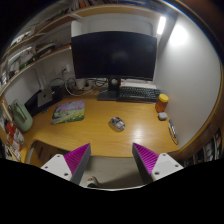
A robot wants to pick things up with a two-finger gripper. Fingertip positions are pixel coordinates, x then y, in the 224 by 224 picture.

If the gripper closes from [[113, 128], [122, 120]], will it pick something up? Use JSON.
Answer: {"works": true}

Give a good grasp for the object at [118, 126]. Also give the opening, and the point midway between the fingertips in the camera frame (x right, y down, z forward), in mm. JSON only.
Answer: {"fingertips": [[114, 129], [125, 122]], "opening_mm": 83, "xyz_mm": [44, 82, 500]}

